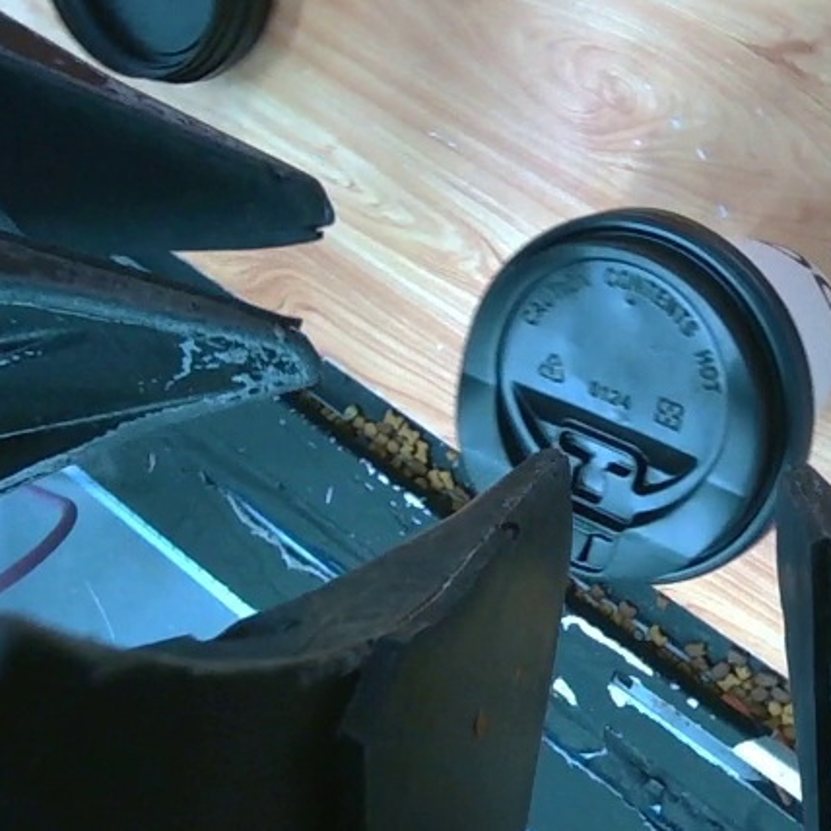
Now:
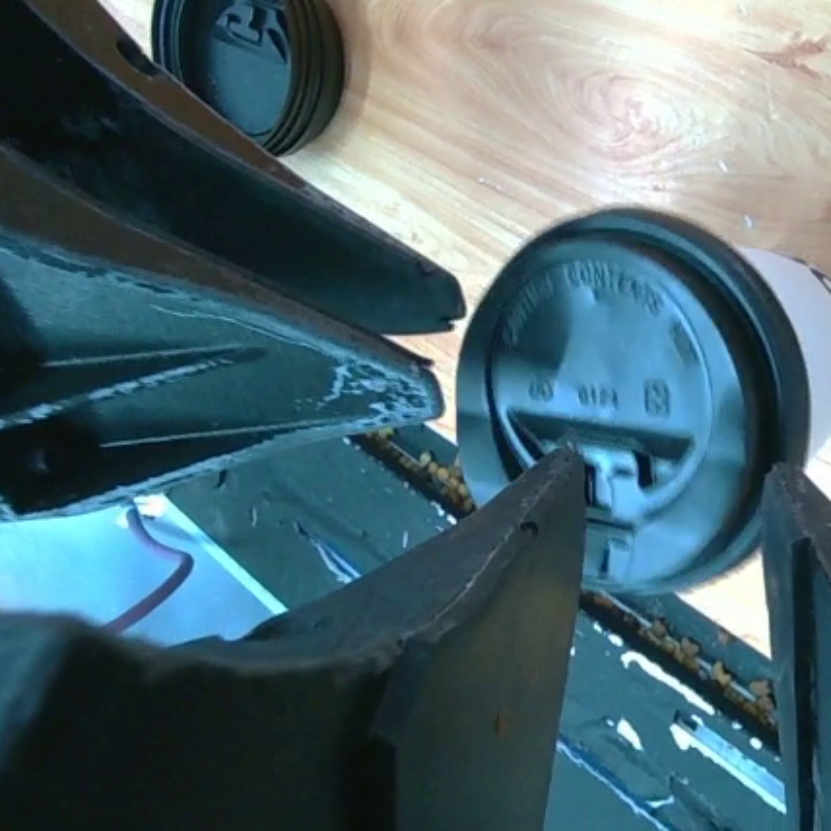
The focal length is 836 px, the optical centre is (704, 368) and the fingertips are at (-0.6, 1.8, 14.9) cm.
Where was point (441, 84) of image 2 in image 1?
[390, 25]
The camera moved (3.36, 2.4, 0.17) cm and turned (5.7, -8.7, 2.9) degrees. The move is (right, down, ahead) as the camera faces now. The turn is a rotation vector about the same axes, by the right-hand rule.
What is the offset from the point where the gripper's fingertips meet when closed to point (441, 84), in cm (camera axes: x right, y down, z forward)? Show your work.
Same point in image 1: (390, 25)
Lens distortion: small
Without the rotation = (390, 25) rotated by (-5.7, 8.7, -2.9) degrees = (522, 143)
Parallax in x = 522 - 441 = 81 px
Pixels from centre = 522 - 704 = -182 px
Depth = (focal length * move right - pixels from centre * move ahead) / parallax = (836 * 3.36 - (-182) * 0.17) / 81 = (2808.96 - (-30.94)) / 81 = 2839.9 / 81 = 35.1 cm
Right of the camera = (x - centre x) * depth / focal length = (441 - 704) * 35.1 / 836 = -11.0 cm
Down from the camera = (y - centre y) * depth / focal length = (84 - 368) * 35.1 / 836 = -11.9 cm
From the fingertips = (right, down, depth) - fingertips = (-11.0, -11.9, 35.1) - (-0.6, 1.8, 14.9) = (-10.4, -13.7, 20.2) cm
If I closed now, would that point be between the fingertips? no
